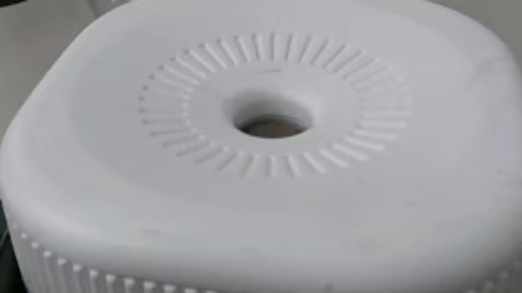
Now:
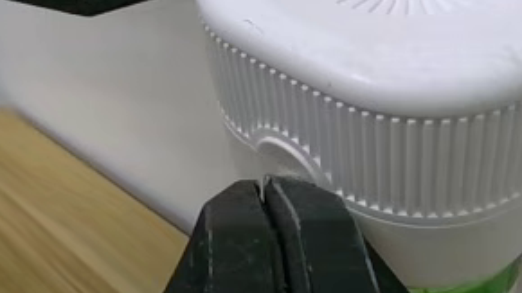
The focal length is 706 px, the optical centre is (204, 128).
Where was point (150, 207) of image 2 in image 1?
hidden
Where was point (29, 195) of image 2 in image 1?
out of view
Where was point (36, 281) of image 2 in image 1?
out of view
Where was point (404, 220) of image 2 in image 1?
moved
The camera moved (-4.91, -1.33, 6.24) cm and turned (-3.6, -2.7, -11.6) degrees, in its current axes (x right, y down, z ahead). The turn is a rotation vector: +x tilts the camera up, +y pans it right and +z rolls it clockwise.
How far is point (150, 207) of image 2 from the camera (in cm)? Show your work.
In image 1: hidden, so can't triangulate
Estimated depth ≈ 46.6 cm
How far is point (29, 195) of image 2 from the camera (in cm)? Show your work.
In image 1: out of view, so can't triangulate
Estimated depth ≈ 48.1 cm
